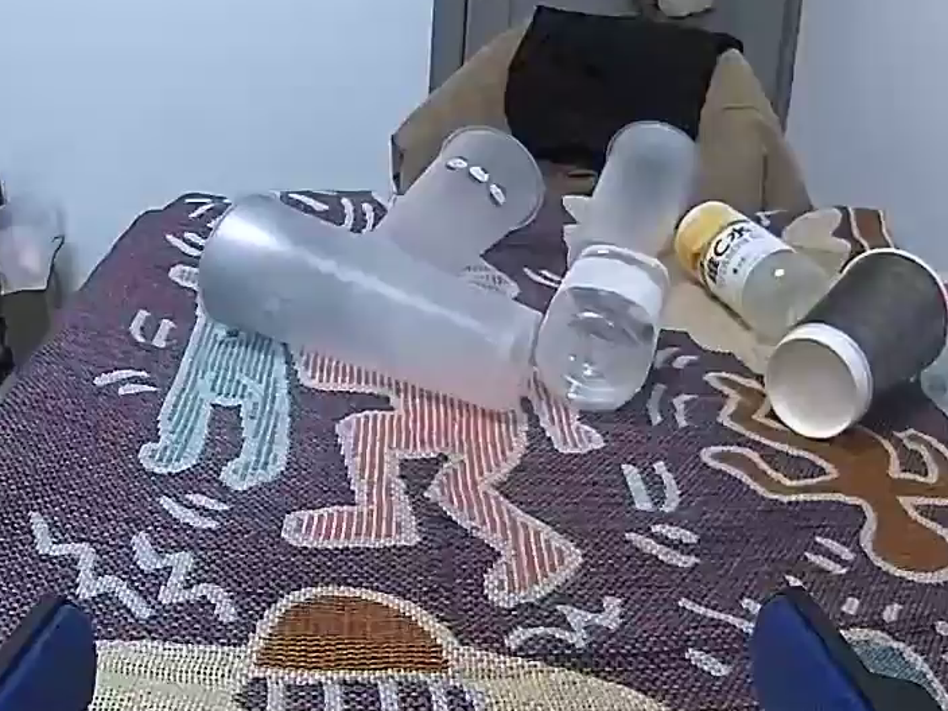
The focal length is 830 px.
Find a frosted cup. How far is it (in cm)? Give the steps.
Position in the image: (282, 274)
Edges: (205, 246), (531, 353)
Span in pixels = sqrt((531 - 205)**2 + (353 - 246)**2) = 343 px
Physical span ~ 19.1 cm
Depth = focal length * physical span / span in pixels = 830 * 19.1 / 343 = 46.2 cm
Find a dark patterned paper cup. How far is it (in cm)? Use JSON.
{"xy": [879, 327], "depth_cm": 41.1}
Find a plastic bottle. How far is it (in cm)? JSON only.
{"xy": [723, 248], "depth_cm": 56.1}
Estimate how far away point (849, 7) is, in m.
1.533
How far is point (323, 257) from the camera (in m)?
0.454
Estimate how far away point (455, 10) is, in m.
1.716
